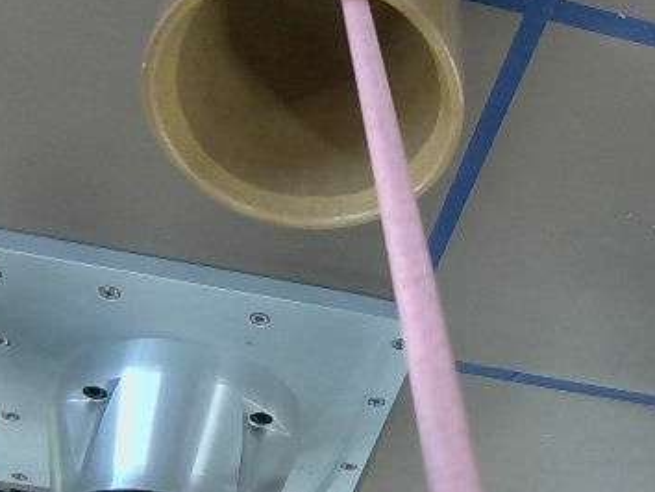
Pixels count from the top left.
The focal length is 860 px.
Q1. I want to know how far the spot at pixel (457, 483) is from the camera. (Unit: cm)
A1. 13.0 centimetres

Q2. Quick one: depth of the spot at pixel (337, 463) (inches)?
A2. 22.5 inches

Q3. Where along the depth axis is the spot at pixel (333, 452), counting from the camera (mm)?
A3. 560 millimetres

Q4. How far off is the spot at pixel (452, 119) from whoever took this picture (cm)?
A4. 21.6 centimetres

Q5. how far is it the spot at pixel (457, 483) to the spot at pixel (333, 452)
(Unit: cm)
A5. 44.1 centimetres

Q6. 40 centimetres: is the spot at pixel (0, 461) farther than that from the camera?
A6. yes

